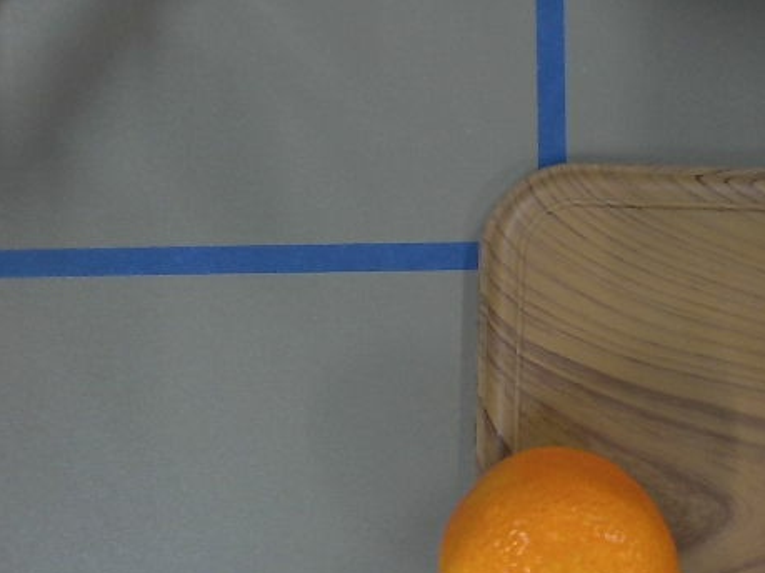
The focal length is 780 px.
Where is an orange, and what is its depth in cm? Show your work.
Position in the image: (555, 538)
Edges: (445, 534), (669, 534)
Span in the image = 669 - 445 = 224 px
Actual span ≈ 6.3 cm
Depth = focal length · actual span / span in the image = 780 · 6.3 / 224 = 21.9 cm
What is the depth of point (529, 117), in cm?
27.1
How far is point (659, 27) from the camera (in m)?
0.27
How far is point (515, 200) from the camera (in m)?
0.26
